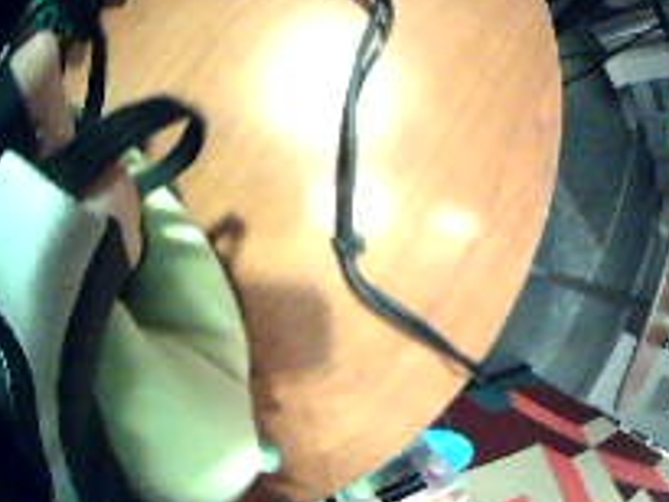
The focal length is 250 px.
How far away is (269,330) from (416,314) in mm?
67

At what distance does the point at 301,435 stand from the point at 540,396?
2170 mm

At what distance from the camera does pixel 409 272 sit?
4.39 inches

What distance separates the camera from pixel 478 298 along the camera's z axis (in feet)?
0.400

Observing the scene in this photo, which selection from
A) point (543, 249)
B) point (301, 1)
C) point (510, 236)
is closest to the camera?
point (301, 1)

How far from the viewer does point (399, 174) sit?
0.100m

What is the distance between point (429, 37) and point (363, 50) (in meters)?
0.039

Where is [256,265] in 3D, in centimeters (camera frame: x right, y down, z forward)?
(-3.2, 0.6, 10.0)

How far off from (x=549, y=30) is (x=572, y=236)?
2.353 m

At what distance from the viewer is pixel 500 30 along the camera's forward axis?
0.084 m

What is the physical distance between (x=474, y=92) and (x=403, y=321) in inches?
4.54

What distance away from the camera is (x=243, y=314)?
104 mm

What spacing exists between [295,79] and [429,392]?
0.594 feet

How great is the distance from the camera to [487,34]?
8.4cm

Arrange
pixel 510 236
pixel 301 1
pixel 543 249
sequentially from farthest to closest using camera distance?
pixel 543 249, pixel 510 236, pixel 301 1

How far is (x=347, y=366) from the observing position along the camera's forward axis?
0.394 ft

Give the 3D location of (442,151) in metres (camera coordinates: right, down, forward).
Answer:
(0.048, -0.044, 0.098)

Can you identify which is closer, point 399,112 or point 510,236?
point 399,112

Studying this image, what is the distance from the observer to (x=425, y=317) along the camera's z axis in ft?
0.391

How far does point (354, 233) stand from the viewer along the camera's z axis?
0.096m

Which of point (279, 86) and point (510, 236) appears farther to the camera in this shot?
point (510, 236)

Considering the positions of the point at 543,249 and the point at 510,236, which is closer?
the point at 510,236

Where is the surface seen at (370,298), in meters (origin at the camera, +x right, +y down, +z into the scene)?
(0.015, 0.020, 0.103)
